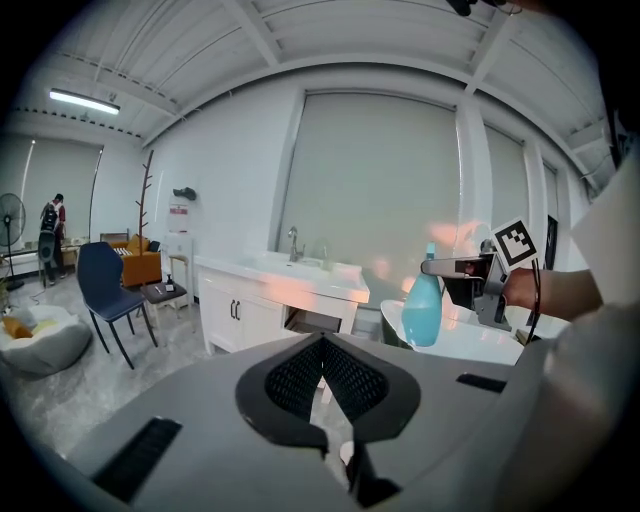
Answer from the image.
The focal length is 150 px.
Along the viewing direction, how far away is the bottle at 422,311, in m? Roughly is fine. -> 0.23 m.
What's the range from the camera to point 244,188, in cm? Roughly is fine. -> 123 cm.
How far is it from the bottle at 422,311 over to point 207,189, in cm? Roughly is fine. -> 198 cm.
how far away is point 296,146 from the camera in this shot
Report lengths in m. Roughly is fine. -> 1.25 m.
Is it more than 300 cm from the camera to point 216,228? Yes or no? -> No.
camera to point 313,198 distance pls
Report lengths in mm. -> 1259 mm.
